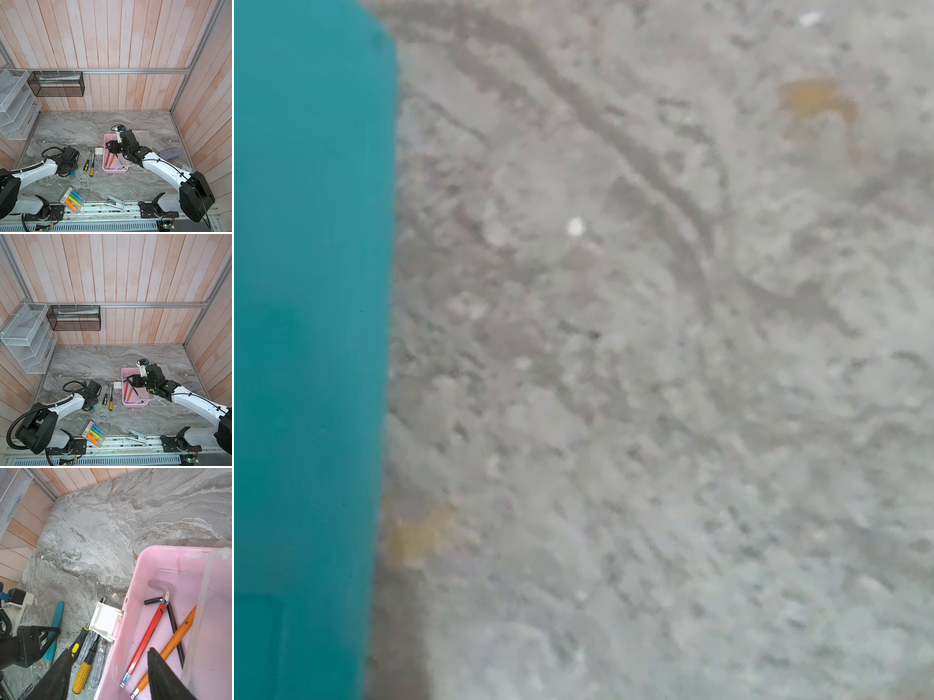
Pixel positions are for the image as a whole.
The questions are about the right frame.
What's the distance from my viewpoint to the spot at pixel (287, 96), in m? Around 0.081 m.
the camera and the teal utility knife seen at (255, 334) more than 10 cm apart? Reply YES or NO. NO
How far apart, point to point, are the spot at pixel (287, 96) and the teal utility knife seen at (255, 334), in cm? 2.2 cm or so.
